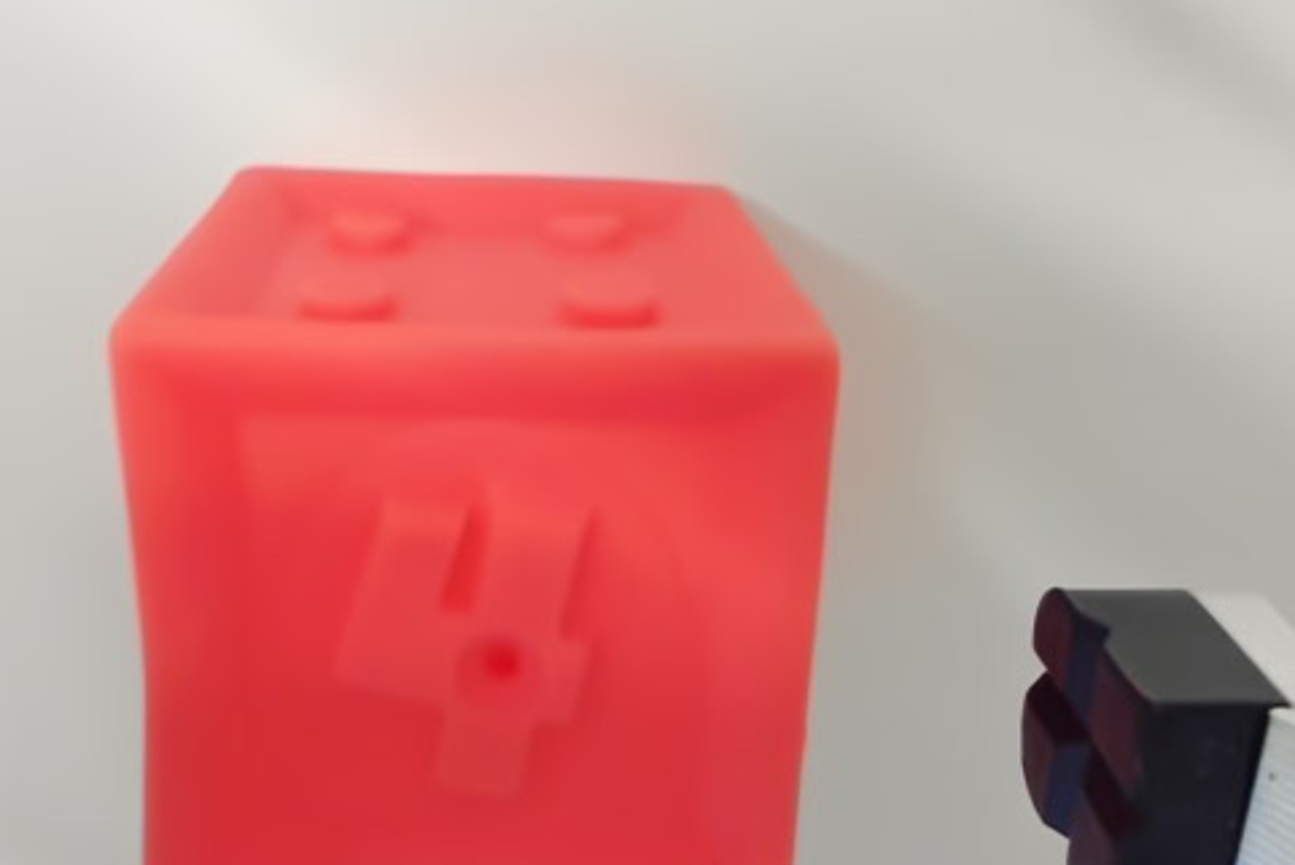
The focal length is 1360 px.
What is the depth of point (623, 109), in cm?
14.1
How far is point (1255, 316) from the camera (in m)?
0.148
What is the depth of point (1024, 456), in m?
0.153
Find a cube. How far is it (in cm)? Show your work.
Pixel: (477, 443)
Edges: (133, 536), (822, 536)
Apparent size = 822 - 133 = 689 px
Real size ≈ 5.3 cm
Depth = focal length × real size / apparent size = 1360 × 5.3 / 689 = 10.5 cm
